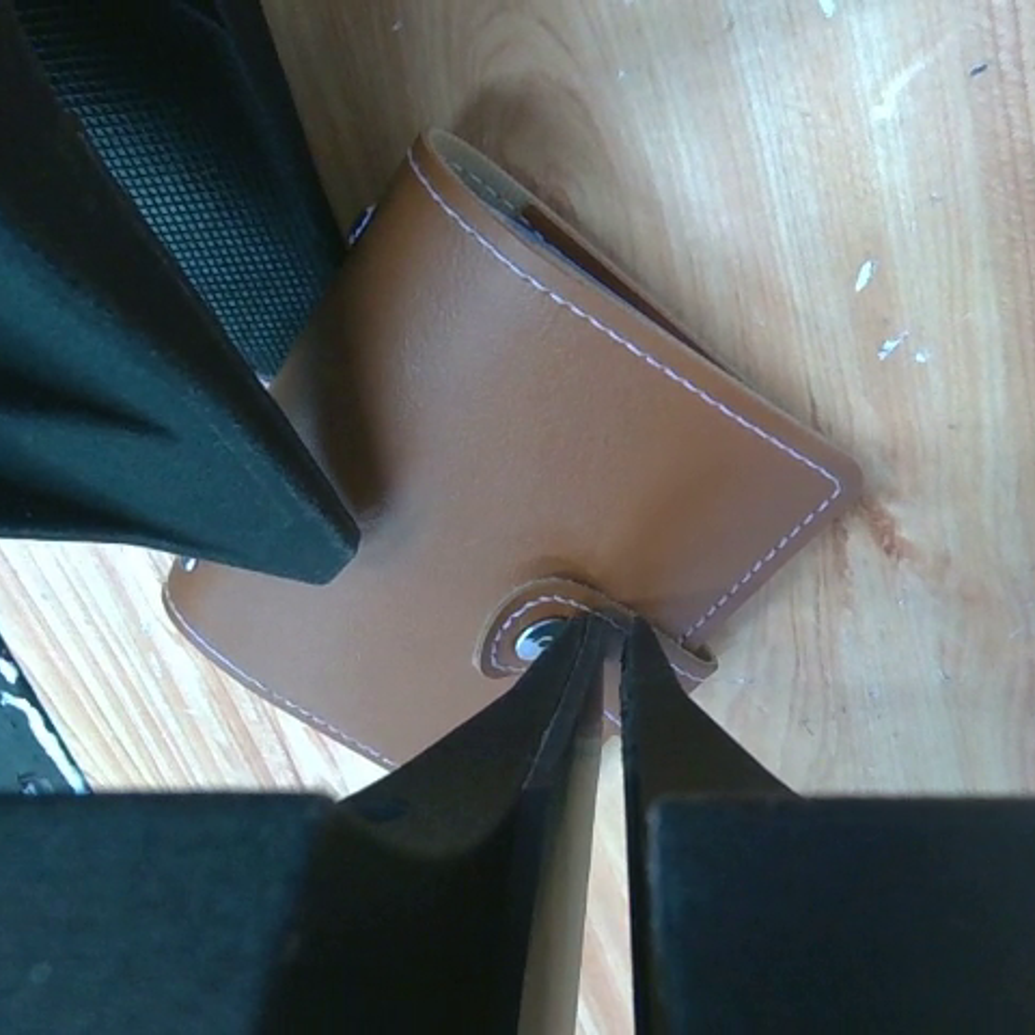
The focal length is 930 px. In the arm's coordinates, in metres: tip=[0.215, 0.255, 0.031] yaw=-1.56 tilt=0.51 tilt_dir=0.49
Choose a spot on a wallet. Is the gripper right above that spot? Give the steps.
Wallet: pixel (574, 475)
Where the gripper would land: (634, 589)
Gap right in the picture: about -0.004 m
Gap up in the picture: about 0.028 m
Picture right, in the arm's axes = (cos(yaw), sin(yaw)) = (cos(-1.56), sin(-1.56)) = (0.011, -1.000)
Picture up, in the arm's axes = (-sin(yaw), cos(yaw)) = (1.000, 0.011)
Move = gap right * picture right + gap up * picture up = -0.004 * (0.011, -1.000) + 0.028 * (1.000, 0.011) = (0.028, 0.004) m
Goal = tip + move = (0.215, 0.255) + (0.028, 0.004) = (0.243, 0.259) m
Length of the move = sqrt(0.028^2 + 0.004^2) = 0.028 m
Lined up (within 0.02 m)? 0.028 >= 0.02, so no
